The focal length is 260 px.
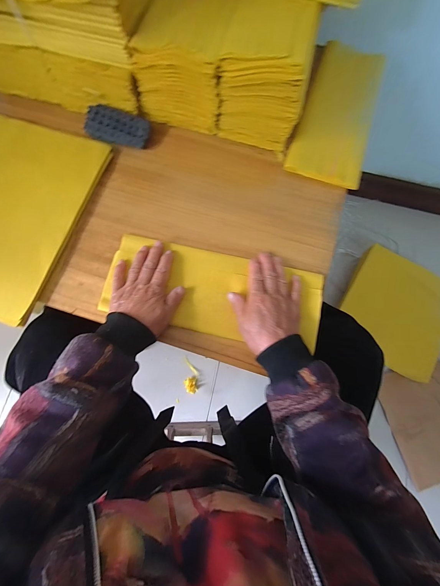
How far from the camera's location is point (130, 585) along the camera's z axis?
0.592 feet

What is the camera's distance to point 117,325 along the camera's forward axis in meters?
0.334

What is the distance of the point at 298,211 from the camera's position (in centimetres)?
42.6

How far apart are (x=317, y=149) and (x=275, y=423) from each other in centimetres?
44.4

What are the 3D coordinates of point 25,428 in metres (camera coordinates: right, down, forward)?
(-0.186, 0.129, 0.253)

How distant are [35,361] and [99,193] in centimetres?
28.1

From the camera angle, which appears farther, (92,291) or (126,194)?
(126,194)

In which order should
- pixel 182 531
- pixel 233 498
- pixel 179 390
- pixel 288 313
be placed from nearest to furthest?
pixel 182 531, pixel 233 498, pixel 288 313, pixel 179 390

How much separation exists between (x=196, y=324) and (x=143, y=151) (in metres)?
0.321

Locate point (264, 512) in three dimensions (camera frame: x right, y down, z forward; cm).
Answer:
(4.1, 20.4, 24.6)

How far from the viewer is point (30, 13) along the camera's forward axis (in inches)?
14.57

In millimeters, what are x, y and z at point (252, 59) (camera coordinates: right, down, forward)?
(44, -315, 349)

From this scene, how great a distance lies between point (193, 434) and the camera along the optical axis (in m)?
0.764

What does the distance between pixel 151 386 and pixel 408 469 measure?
0.781 m

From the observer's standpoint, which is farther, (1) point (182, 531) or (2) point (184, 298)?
(2) point (184, 298)

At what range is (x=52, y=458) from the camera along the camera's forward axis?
0.832 feet

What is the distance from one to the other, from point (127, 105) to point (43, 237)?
270 mm

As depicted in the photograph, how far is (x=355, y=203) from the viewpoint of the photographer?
3.146 feet

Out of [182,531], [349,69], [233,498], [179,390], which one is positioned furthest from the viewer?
[179,390]

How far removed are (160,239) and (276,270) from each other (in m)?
0.191

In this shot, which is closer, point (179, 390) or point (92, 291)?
point (92, 291)

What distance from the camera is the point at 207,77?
0.377 m

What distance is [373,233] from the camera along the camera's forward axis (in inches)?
35.67
